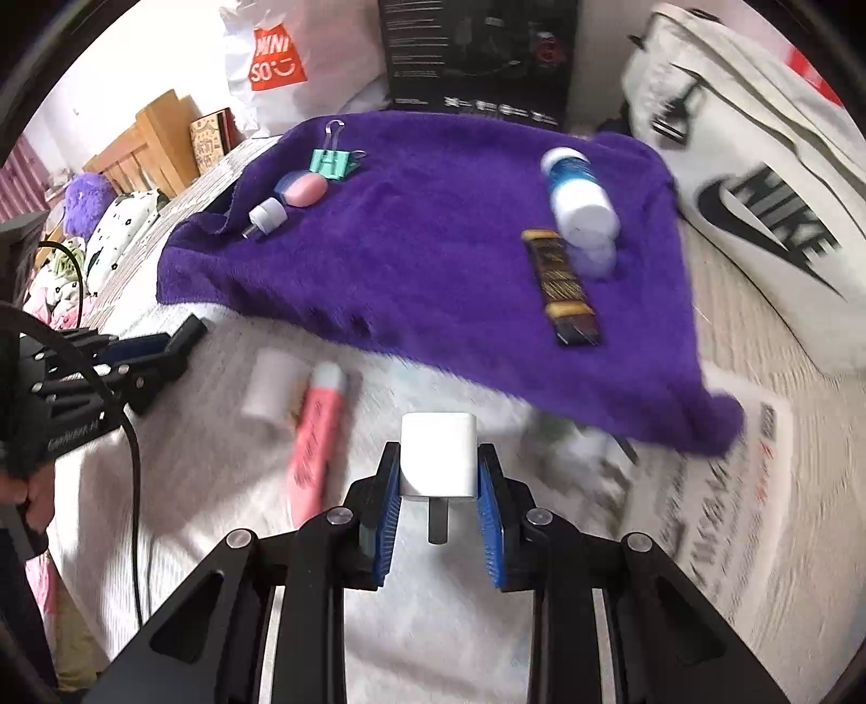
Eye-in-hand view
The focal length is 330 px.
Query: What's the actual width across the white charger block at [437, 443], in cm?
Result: 2.5 centimeters
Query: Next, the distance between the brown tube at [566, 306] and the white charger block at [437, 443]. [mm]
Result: 97 millimeters
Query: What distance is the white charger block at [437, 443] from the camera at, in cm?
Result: 10.8 centimeters
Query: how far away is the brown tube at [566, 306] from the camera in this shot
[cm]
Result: 15.5 centimeters
